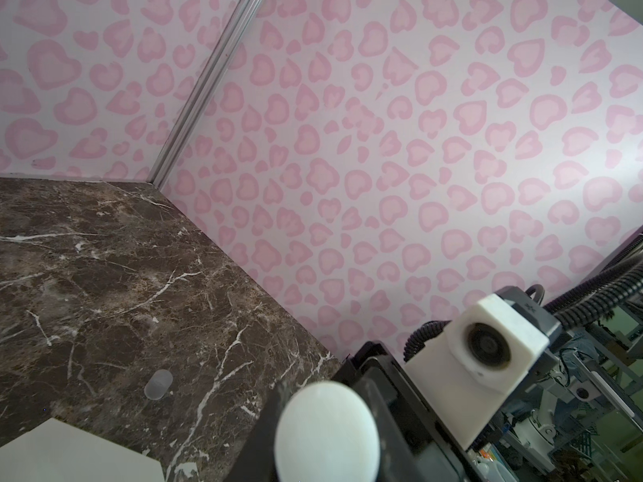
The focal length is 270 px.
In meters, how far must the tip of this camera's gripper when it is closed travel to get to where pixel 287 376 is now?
0.491

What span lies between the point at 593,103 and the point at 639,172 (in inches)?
6.63

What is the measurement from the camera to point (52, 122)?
1.616ft

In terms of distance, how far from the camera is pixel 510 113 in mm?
608

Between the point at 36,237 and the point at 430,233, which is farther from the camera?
the point at 430,233

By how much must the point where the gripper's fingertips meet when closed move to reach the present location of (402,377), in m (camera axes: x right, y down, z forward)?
(0.051, 0.030, 0.076)

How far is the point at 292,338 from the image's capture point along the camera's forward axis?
25.19 inches

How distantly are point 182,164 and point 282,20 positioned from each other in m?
0.445

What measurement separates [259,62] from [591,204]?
33.30 inches

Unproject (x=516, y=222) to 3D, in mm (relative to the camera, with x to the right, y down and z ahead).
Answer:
(460, -42, 634)

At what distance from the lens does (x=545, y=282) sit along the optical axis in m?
0.635

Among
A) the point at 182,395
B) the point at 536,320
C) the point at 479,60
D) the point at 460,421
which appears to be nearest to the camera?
the point at 536,320

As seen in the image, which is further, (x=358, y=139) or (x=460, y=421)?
(x=358, y=139)

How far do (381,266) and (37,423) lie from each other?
63.5cm

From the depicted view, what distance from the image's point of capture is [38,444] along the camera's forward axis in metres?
0.258

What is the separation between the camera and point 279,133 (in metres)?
0.715

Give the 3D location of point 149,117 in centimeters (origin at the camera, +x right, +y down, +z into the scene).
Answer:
(-41.3, -27.8, 65.0)

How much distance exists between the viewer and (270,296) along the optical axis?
71.2cm

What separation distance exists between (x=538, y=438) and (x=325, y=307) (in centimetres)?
102.2

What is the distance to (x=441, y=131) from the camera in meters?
0.641

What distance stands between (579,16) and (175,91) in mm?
911

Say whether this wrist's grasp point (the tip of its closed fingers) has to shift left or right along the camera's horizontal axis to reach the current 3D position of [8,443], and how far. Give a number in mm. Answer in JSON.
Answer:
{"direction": "left", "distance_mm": 285}

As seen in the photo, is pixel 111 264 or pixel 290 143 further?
pixel 290 143

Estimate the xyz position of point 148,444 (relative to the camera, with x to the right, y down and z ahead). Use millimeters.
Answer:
(-200, 220, 314)

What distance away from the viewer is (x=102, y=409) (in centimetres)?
31.0

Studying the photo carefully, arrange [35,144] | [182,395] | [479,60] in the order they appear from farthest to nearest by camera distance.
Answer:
[479,60], [35,144], [182,395]

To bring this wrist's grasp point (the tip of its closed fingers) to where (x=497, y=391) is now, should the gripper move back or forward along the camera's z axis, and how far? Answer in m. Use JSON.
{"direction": "forward", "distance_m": 0.038}
